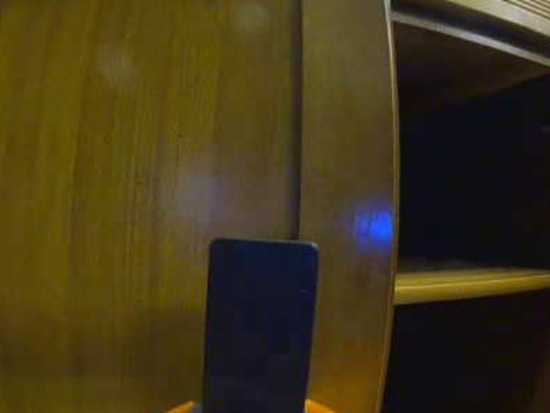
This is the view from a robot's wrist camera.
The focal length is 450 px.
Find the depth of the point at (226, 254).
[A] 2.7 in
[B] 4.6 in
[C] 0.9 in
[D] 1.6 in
[B] 4.6 in
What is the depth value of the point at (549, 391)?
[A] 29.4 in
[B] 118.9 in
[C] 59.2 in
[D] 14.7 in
[D] 14.7 in
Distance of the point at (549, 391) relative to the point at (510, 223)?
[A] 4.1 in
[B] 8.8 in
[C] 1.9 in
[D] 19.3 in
[B] 8.8 in
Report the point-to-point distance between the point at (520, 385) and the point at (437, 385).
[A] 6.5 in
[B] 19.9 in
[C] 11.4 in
[A] 6.5 in
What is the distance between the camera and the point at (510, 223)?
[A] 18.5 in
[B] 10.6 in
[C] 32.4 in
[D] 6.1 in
[A] 18.5 in
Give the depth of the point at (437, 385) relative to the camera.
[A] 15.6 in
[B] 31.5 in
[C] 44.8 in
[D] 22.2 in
[D] 22.2 in
